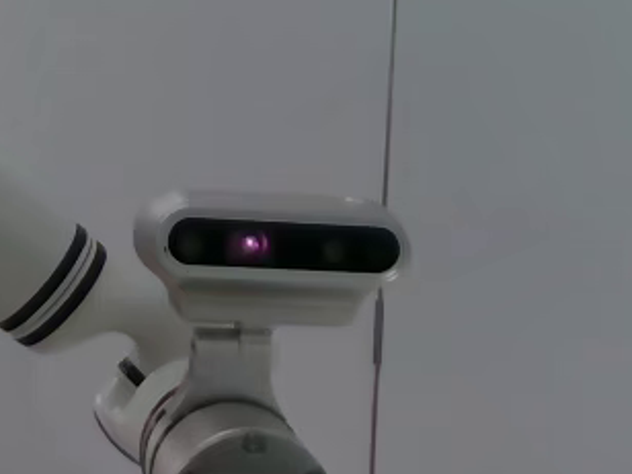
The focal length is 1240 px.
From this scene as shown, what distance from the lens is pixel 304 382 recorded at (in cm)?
82.7

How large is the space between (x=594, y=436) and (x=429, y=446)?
0.108 metres

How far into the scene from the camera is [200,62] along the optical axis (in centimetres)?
80.8

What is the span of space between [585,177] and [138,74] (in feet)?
0.972

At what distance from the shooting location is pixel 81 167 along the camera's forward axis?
80.7cm

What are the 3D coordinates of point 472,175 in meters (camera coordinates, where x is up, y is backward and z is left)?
(0.039, -0.825, -0.101)

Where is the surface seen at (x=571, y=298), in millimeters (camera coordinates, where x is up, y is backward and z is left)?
(-41, -834, -166)

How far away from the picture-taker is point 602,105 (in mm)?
828

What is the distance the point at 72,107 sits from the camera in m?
0.803

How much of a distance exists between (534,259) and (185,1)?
28.1cm

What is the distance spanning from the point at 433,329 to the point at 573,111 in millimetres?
164

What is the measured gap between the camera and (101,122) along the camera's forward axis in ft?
2.643

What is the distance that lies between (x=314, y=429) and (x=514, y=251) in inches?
6.91

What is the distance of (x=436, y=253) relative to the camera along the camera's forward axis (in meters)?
0.826

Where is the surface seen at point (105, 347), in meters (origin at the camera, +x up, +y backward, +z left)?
(-0.073, -0.814, 0.139)

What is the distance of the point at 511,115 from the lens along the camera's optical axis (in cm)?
82.4

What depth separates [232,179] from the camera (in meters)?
0.814

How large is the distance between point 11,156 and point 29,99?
0.128 feet
